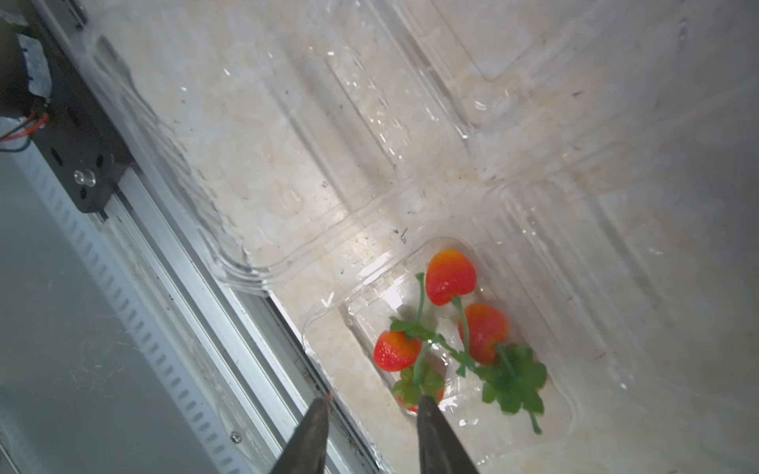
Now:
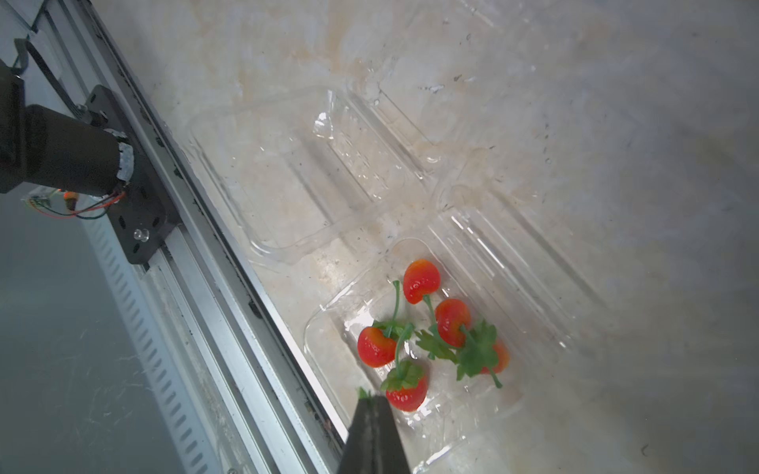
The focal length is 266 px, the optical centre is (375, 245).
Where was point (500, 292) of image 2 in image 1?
[547, 298]
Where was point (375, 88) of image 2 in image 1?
out of view
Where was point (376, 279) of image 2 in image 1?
[391, 265]
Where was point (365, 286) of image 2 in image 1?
[378, 274]
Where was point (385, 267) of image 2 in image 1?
[402, 249]
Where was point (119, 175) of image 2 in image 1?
[32, 89]
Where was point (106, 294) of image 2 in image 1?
[62, 243]
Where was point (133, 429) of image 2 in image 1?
[128, 382]
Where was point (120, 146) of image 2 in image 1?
[21, 41]
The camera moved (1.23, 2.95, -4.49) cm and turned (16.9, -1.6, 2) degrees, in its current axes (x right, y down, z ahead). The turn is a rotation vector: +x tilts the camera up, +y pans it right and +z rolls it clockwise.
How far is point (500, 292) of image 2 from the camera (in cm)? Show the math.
Match in image 1: (547, 298)
Lens distortion: small
Without the rotation = (547, 298) rotated by (-16.9, 1.6, -2) degrees = (581, 382)
Parallax in y = 382 − 292 = 90 px
Pixels from centre = 382 − 245 = 137 px
Depth = (focal length × move down − pixels from centre × move ahead) / parallax = (266 × 2.95 − 137 × (-4.49)) / 90 = (784.7 − (-615.13)) / 90 = 1399.83 / 90 = 15.6 cm
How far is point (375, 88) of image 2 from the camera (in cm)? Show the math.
Match in image 1: out of view, so can't triangulate
Depth by eye ≈ 18.9 cm
